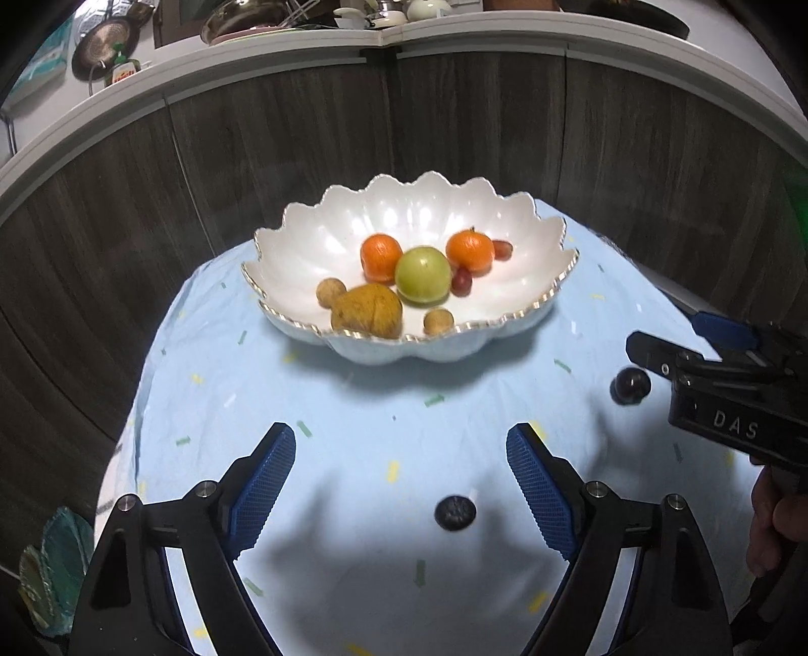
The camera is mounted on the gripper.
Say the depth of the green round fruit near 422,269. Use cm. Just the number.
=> 24.0
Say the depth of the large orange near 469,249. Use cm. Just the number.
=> 26.8
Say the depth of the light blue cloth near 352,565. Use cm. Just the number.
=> 13.2
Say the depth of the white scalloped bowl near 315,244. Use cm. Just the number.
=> 31.2
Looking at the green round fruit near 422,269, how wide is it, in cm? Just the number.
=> 4.6
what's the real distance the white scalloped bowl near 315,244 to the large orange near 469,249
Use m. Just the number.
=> 0.161
